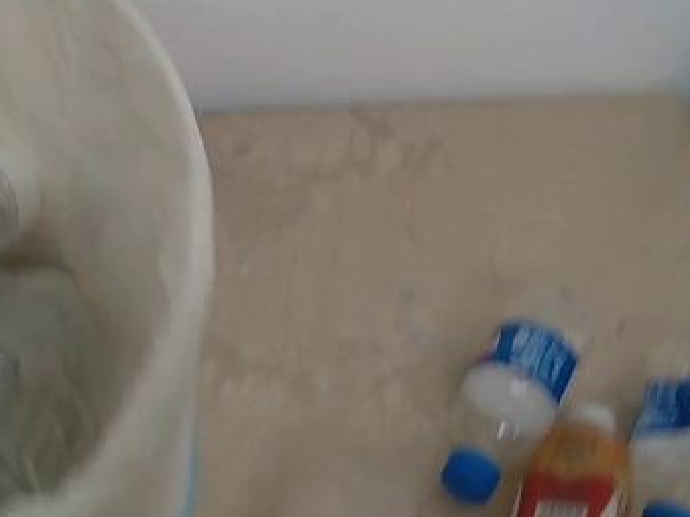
Which side of the photo is the blue cap at (471, 475) not on, left or right? Format: JSON
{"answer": "left"}
If this picture were projected onto a translucent screen, which side would the blue cap at (471, 475) be on for someone watching from behind it: left or right? Format: JSON
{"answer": "left"}
